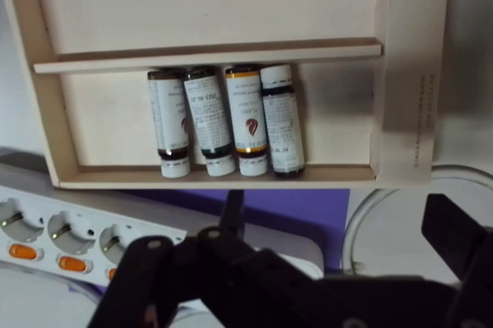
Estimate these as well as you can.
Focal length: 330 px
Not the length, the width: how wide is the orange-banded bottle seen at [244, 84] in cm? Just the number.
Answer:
2.3
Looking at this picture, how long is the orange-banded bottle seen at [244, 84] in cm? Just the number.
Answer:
8.0
